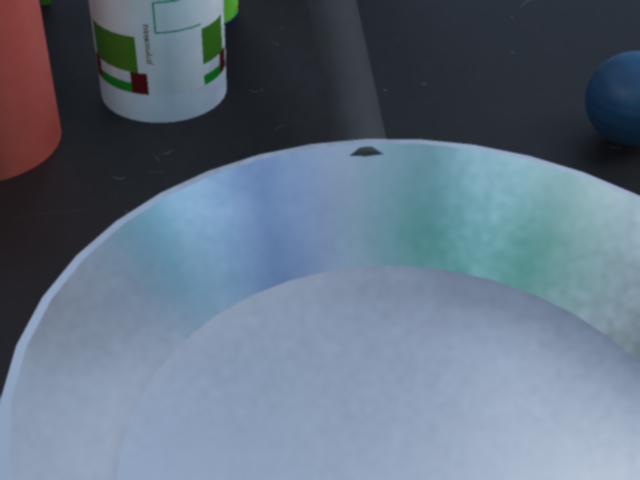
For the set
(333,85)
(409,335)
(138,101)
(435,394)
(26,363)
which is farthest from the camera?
(138,101)

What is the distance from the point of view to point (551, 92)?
491 mm

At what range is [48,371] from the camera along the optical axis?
0.289m

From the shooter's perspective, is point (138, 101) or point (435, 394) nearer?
point (435, 394)

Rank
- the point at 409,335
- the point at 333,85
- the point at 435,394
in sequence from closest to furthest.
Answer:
1. the point at 435,394
2. the point at 409,335
3. the point at 333,85

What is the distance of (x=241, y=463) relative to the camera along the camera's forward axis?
305 mm

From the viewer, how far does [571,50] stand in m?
0.526

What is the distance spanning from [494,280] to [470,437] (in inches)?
3.09

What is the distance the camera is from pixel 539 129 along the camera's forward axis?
0.464m

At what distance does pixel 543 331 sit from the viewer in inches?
13.91

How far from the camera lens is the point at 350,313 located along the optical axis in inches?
14.09

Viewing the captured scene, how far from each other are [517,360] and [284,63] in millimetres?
230

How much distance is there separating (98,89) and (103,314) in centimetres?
19.6

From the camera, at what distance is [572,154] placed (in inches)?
17.67

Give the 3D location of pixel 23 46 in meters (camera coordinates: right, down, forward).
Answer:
(-0.121, -0.079, 0.399)

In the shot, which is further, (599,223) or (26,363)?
(599,223)

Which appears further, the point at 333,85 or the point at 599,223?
the point at 333,85

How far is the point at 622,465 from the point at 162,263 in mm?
166

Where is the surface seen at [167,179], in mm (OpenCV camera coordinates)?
(-67, -26, 426)

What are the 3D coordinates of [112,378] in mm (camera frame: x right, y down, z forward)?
(-67, 45, 315)

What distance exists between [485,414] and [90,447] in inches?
5.01

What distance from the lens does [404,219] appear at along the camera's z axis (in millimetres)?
376

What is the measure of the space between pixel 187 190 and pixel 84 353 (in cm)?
7.2
